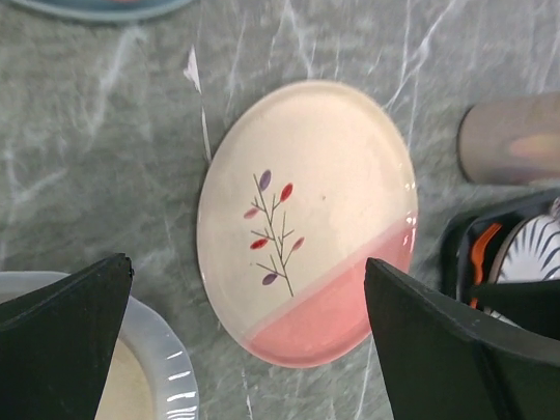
lateral correction for the white fluted round plate at pixel <162, 355>: Left
